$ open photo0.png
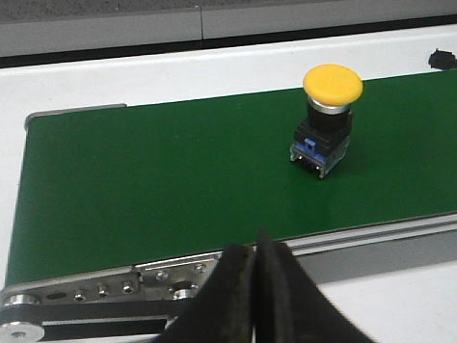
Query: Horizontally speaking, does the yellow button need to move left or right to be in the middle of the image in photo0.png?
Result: Left
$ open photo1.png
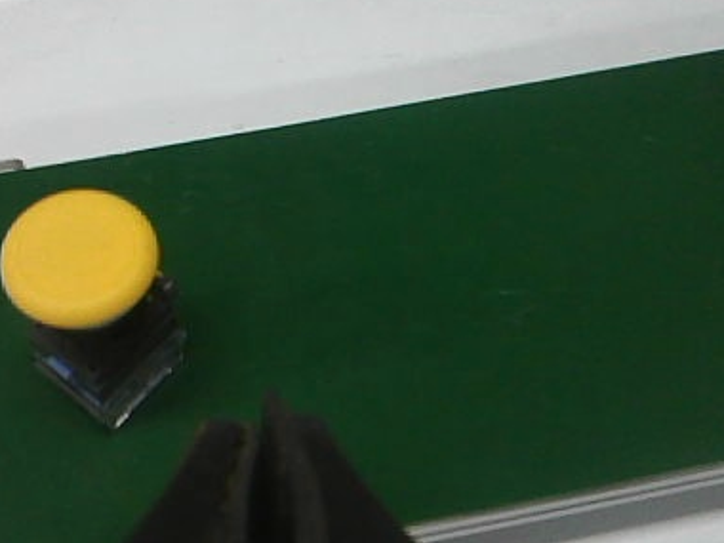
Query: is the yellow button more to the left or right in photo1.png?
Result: Left
